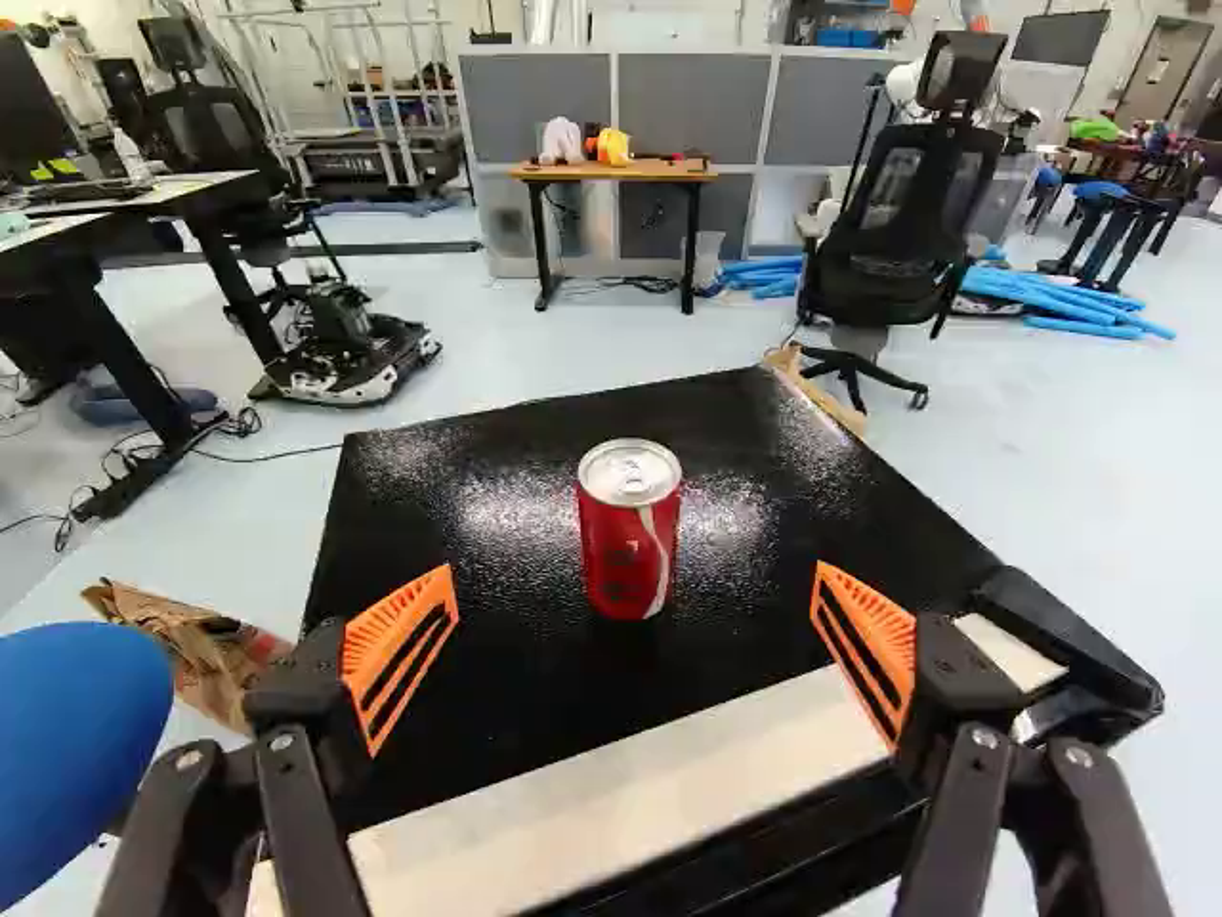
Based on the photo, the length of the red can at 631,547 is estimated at 111 mm.
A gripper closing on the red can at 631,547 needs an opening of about 53 mm.
